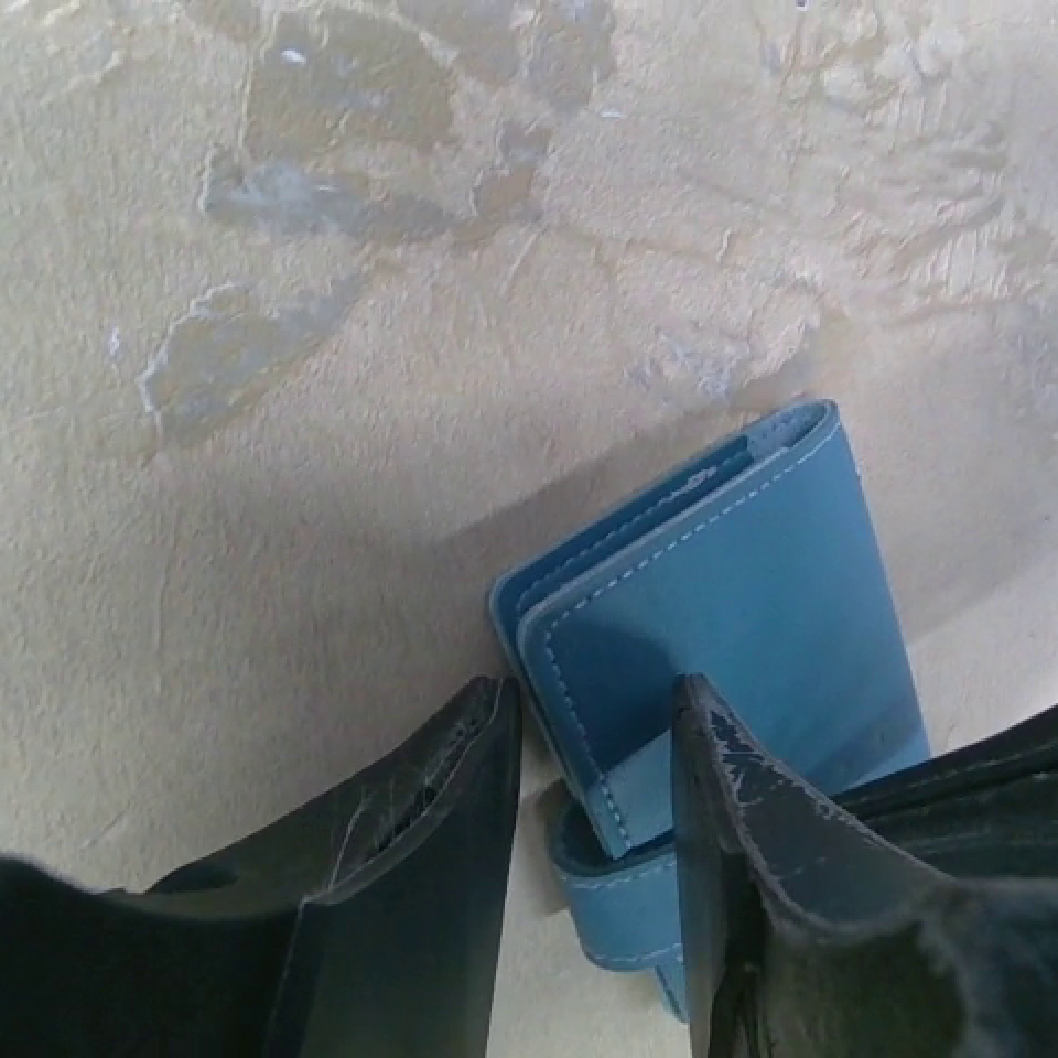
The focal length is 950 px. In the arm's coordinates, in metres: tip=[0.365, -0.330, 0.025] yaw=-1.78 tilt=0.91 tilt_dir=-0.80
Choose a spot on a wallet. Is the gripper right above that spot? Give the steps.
Wallet: pixel (721, 583)
Where the gripper would land: (593, 698)
Error right in the picture: about 0.023 m
Error up in the picture: about 0.017 m
Picture right, in the arm's axes = (cos(yaw), sin(yaw)) = (cos(-1.78), sin(-1.78)) = (-0.208, -0.978)
Picture up, in the arm's axes = (-sin(yaw), cos(yaw)) = (0.978, -0.208)
Move = error right * picture right + error up * picture up = 0.023 * (-0.208, -0.978) + 0.017 * (0.978, -0.208) = (0.012, -0.026) m
Target = tip + move = (0.365, -0.330) + (0.012, -0.026) = (0.377, -0.356) m
Length of the move = sqrt(0.012^2 + (-0.026)^2) = 0.029 m
Lined up (within 0.02 m)? 0.029 >= 0.02, so no
